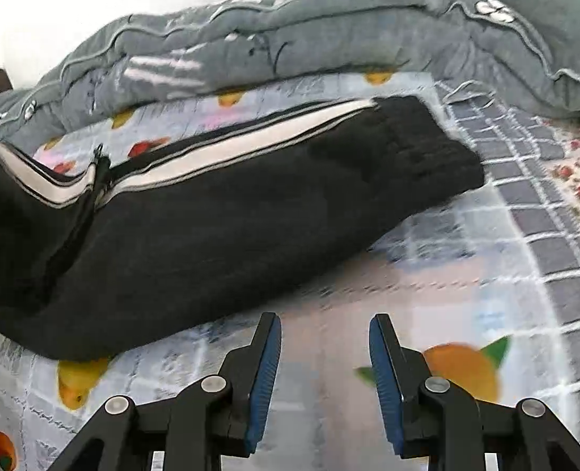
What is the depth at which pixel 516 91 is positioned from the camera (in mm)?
348

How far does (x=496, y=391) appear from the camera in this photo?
0.127 metres

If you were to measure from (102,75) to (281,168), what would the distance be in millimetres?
581

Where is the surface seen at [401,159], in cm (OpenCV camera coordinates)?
(8.3, -5.8, 23.3)

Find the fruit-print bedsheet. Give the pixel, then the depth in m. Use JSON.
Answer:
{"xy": [504, 282], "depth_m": 0.168}

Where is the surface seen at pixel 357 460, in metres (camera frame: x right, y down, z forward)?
(0.030, 0.108, 0.128)

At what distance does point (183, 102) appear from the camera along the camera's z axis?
52.8 cm

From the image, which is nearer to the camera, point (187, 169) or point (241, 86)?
point (187, 169)

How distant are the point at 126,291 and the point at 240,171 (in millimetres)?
147

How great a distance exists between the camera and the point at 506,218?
0.206m

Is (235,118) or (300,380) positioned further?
(235,118)

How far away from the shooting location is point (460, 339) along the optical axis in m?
0.152

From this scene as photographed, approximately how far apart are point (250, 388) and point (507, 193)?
0.251 meters

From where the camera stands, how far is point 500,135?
0.292 metres

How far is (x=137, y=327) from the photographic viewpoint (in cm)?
19.1

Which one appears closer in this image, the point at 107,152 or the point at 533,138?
the point at 533,138

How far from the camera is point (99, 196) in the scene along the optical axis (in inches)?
13.67

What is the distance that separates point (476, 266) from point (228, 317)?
0.527 ft
